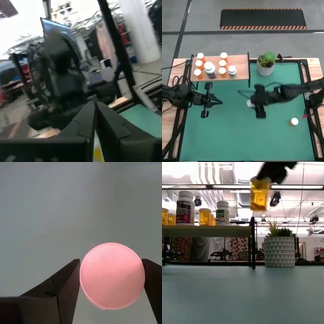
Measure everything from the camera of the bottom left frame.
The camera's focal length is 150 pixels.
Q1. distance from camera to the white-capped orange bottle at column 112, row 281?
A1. roughly 9.5 cm

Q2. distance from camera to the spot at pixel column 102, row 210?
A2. roughly 35.0 cm

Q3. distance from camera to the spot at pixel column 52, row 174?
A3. roughly 39.5 cm

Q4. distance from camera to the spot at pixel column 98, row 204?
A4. roughly 35.7 cm

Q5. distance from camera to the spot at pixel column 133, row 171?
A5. roughly 39.6 cm

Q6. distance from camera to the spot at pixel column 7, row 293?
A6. roughly 28.8 cm

